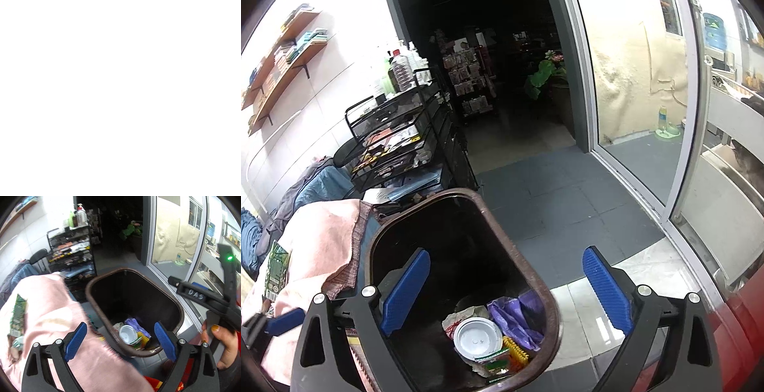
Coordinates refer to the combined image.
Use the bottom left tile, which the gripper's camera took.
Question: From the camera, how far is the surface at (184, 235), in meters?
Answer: 1.206m

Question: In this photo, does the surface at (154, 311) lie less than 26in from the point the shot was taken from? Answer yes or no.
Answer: yes

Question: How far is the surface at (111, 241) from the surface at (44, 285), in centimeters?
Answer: 321.6cm

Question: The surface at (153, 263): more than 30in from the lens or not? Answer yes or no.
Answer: yes

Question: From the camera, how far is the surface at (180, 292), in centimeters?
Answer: 10.7cm

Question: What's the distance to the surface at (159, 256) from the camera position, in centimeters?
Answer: 144.8cm

